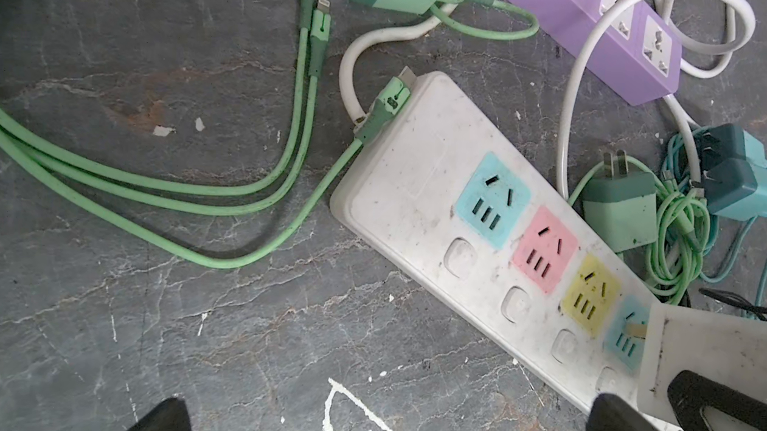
Is the tool tip left of the white power strip @ (446, 199)?
1: No
2: Yes

2

How far in the gripper's pointing direction does the white power strip @ (446, 199) lie beyond the fingertips?
1: 107 mm
2: 345 mm
3: 59 mm
4: 192 mm

1

